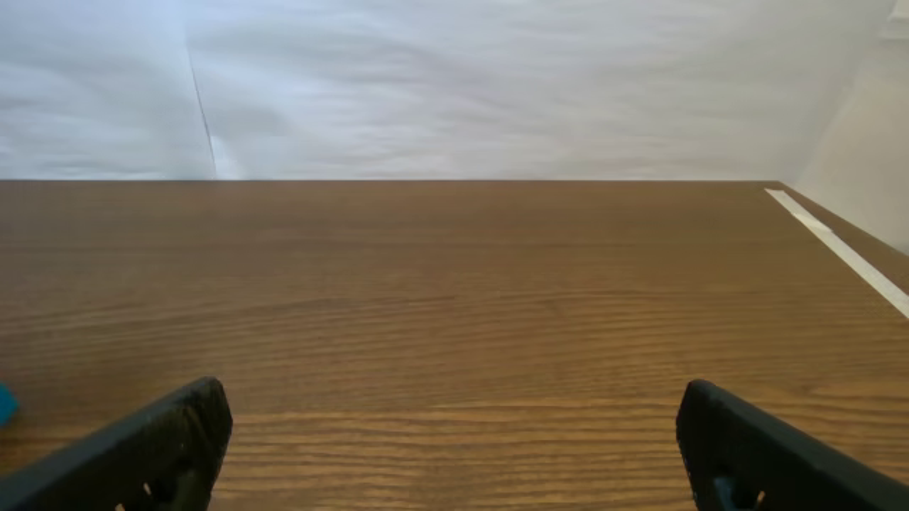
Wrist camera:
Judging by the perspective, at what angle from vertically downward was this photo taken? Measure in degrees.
58

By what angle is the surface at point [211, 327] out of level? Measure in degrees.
0

